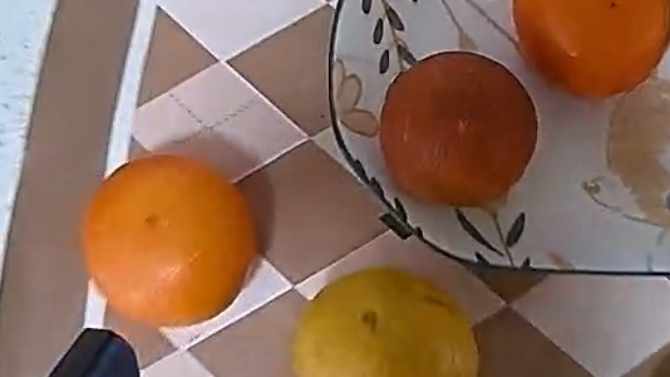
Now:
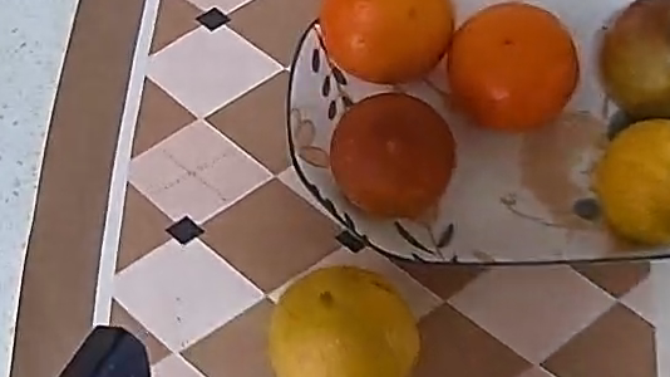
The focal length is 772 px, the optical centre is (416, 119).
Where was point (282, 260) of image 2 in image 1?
[314, 243]
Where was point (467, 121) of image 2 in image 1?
[546, 87]
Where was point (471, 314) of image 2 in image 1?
[537, 322]
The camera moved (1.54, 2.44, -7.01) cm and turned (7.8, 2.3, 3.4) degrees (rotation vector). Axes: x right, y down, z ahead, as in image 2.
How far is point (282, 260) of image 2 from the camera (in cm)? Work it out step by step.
Match in image 1: (314, 243)
Lens distortion: small
Without the rotation = (314, 243) rotated by (-7.8, -2.3, -3.4) degrees = (289, 362)
Parallax in y = 362 − 260 = 102 px
Pixels from centre = 362 − 119 = 243 px
Depth = (focal length × move down − pixels from centre × move ahead) ÷ parallax = (772 × 2.44 − 243 × (-7.01)) ÷ 102 = (1883.68 − (-1703.43)) ÷ 102 = 3587.11 ÷ 102 = 35.2 cm
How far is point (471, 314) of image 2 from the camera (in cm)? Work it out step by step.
Match in image 1: (537, 322)
Lens distortion: small
Without the rotation = (537, 322) rotated by (-7.8, -2.3, -3.4) degrees = (526, 431)
Parallax in y = 431 − 314 = 117 px
Pixels from centre = 431 − 119 = 312 px
Depth = (focal length × move down − pixels from centre × move ahead) ÷ parallax = (772 × 2.44 − 312 × (-7.01)) ÷ 117 = (1883.68 − (-2187.12)) ÷ 117 = 4070.8 ÷ 117 = 34.8 cm
